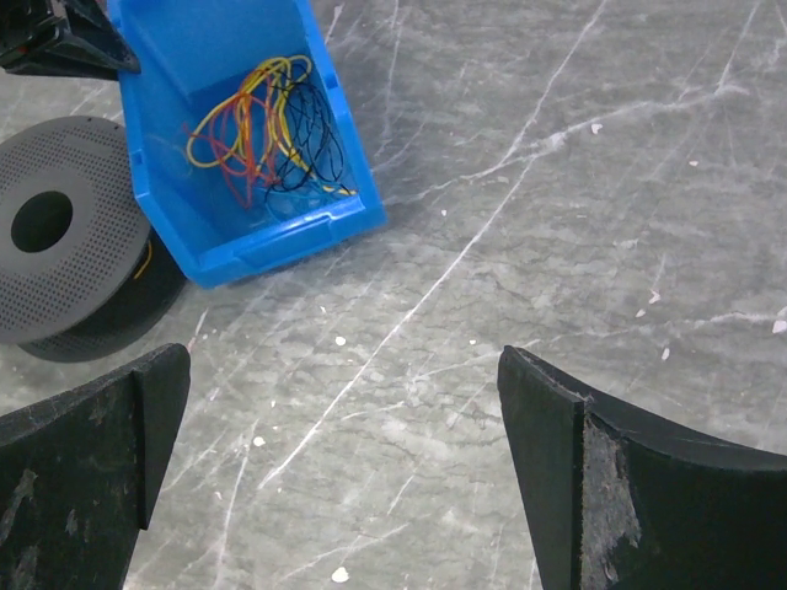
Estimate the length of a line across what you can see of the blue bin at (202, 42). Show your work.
True span ≈ 15.1 cm
Edge pixels: (131, 156), (340, 83)
Span in pixels = √((340 − 131)² + (156 − 83)²) = 221 px
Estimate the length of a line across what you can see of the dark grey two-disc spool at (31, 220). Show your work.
True span ≈ 19.9 cm
Edge pixels: (0, 145), (89, 359)
Span in pixels = √((89 − 0)² + (359 − 145)²) = 232 px
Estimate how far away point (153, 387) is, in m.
0.127
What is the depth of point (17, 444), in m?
0.081
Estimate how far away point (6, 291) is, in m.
0.400
